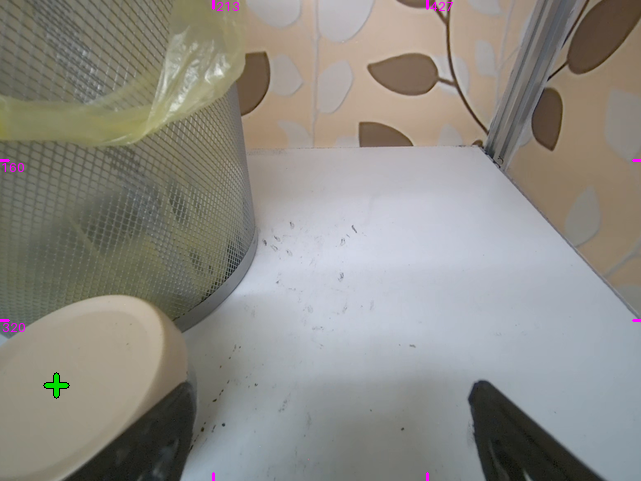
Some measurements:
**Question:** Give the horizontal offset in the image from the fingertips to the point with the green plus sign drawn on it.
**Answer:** 12 centimetres to the left.

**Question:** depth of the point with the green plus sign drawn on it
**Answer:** 12 centimetres.

